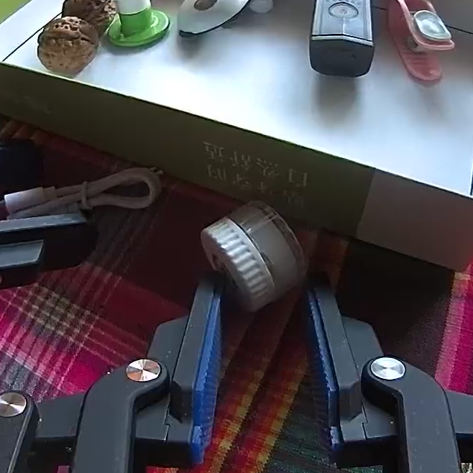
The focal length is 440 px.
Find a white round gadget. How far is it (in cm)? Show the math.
Location: (252, 244)
Endpoints: (230, 214), (280, 294)
Size in the image = √((280 − 230)² + (294 − 214)²) = 94 px
Real size ≈ 2.5 cm
Depth = focal length × real size / size in the image = 440 × 2.5 / 94 = 11.7 cm
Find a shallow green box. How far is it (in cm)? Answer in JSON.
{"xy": [400, 195], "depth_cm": 11.3}
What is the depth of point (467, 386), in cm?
10.6
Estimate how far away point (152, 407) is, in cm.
7.1
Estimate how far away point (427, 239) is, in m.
0.121
